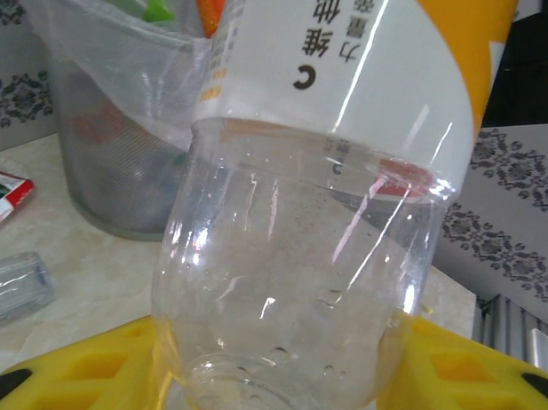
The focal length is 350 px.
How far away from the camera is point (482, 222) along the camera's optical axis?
23.34 inches

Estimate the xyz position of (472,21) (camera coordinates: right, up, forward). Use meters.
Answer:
(0.036, 0.033, 0.063)

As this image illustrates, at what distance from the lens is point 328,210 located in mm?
66

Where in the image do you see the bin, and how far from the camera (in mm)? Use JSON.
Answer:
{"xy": [116, 187], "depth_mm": 391}

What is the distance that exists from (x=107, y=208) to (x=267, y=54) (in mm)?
408

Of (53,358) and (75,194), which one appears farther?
(75,194)

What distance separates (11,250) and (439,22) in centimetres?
47.2

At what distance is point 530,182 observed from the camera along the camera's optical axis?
53.1 centimetres

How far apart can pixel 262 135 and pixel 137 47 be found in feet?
0.788

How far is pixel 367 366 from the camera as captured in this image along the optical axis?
2.66 inches

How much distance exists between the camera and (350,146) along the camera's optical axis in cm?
6.1

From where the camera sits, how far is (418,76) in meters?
0.060

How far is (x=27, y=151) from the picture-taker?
1.629 feet

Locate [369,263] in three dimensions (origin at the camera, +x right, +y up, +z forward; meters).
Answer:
(0.018, -0.011, 0.068)

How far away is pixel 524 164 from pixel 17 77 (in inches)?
28.39

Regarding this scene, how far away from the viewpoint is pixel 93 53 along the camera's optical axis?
26.3cm

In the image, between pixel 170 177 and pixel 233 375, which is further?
pixel 170 177

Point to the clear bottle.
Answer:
(303, 285)

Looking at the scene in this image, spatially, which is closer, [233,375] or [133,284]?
[233,375]
